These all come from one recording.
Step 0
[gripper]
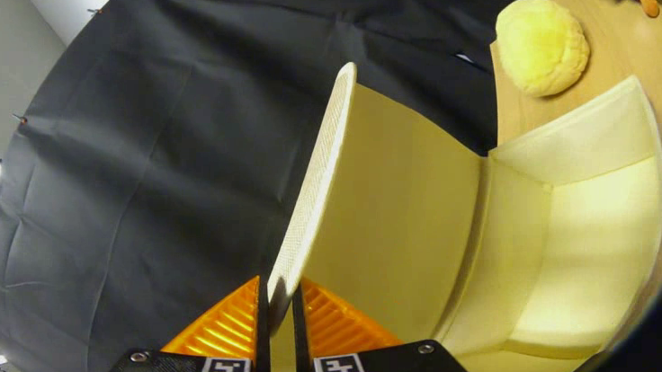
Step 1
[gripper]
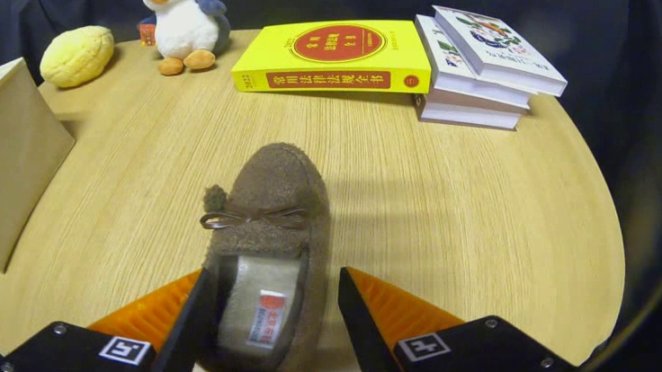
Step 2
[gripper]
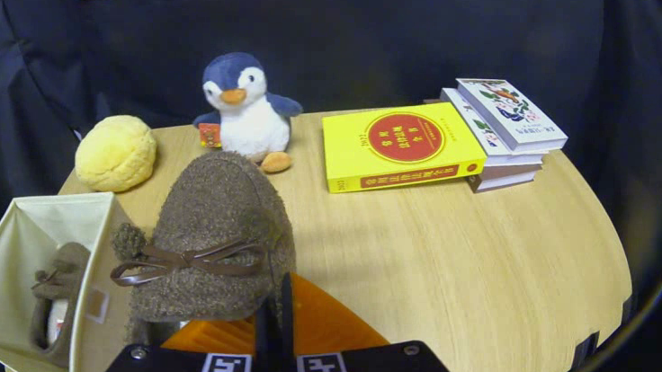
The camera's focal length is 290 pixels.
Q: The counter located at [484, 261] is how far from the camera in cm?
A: Depth: 37.7 centimeters.
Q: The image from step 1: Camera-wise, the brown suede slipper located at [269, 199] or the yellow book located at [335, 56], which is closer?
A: The brown suede slipper sits closer.
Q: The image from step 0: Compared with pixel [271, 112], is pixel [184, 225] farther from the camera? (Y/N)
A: N.
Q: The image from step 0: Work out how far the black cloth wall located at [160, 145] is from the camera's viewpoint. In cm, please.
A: The black cloth wall located at [160, 145] sits about 66.2 centimeters away.
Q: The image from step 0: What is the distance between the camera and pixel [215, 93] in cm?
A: Roughly 71.8 centimeters from the viewpoint.
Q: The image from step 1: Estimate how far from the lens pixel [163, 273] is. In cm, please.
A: The camera is 23.2 centimeters from pixel [163, 273].
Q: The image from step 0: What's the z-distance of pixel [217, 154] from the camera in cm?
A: I'd say 69.3 centimeters.
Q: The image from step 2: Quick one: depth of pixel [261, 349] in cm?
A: About 8.3 centimeters from the camera.
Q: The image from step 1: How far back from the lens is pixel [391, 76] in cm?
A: Its depth is about 33.7 centimeters.
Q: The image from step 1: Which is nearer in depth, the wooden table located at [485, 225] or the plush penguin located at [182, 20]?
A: I'd say the wooden table.
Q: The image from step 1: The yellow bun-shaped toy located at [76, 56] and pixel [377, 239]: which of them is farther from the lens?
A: It's the yellow bun-shaped toy located at [76, 56].
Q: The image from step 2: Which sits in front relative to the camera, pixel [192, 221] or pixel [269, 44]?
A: It's pixel [192, 221].
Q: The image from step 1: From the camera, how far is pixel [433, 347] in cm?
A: It's roughly 7.6 centimeters from the lens.
